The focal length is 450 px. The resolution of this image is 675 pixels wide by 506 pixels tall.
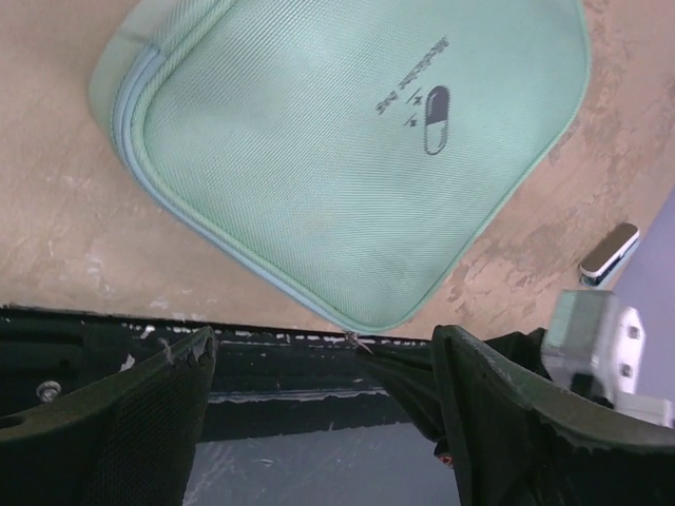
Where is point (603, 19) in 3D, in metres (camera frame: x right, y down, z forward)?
(0.264, -0.231, 0.435)

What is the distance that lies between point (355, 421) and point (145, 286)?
29.0 centimetres

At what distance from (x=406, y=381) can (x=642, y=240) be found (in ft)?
2.237

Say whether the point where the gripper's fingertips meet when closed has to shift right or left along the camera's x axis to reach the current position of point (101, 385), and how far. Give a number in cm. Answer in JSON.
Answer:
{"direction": "left", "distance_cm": 4.8}

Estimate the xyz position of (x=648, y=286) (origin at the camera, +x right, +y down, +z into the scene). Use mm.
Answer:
(527, 56, 739)

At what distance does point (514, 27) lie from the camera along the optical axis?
0.260 m

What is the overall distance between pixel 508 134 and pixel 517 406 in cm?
25.0

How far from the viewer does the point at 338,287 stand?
0.905 ft

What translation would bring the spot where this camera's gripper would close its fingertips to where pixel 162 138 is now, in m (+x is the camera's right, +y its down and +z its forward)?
(-0.072, -0.075, 0.047)

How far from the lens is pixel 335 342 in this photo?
1.424 ft

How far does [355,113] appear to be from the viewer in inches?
9.21

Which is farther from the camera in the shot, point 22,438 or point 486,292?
point 486,292

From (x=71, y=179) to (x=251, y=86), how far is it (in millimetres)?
132

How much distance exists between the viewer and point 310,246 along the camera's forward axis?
0.254 metres

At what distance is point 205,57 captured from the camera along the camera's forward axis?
191 millimetres

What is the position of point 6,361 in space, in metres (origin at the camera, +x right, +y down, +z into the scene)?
(-0.200, 0.066, 0.281)

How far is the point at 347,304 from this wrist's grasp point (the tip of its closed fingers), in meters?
0.137

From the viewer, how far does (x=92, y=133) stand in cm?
25.9

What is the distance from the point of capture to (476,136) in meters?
0.281

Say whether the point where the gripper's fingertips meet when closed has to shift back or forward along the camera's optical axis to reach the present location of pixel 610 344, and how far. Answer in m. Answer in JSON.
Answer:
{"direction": "forward", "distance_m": 0.032}

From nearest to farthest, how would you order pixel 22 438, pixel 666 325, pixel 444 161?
pixel 22 438 → pixel 444 161 → pixel 666 325

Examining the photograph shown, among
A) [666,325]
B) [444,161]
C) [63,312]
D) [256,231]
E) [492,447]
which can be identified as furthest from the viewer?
[666,325]

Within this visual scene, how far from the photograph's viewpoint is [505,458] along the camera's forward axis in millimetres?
91

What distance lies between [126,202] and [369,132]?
157 millimetres

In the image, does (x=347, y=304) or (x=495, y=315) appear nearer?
(x=347, y=304)

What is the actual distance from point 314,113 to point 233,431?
306mm

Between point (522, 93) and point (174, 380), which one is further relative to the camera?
point (522, 93)
